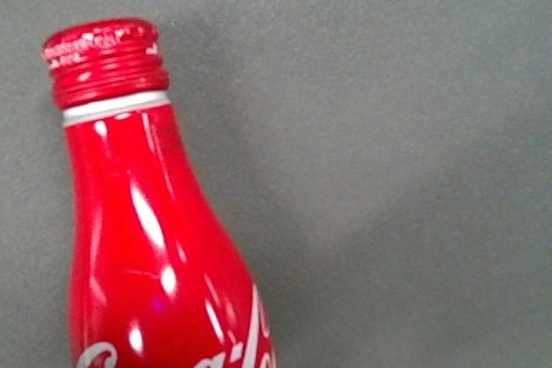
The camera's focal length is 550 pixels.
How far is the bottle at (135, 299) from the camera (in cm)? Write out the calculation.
Physical size: about 4.5 cm
Opposite edges: (68, 313), (252, 277)
Apparent size = sqrt((252 - 68)^2 + (313 - 277)^2) = 187 px
Depth = focal length * physical size / apparent size = 550 * 4.5 / 187 = 13.2 cm
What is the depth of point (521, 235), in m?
0.18
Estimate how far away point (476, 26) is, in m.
0.17
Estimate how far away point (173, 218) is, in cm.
12.4
